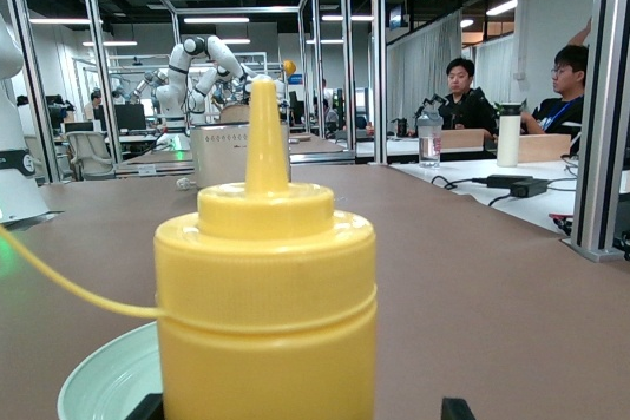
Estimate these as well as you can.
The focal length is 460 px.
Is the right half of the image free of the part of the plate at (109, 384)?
Yes
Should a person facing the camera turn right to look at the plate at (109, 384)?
Yes
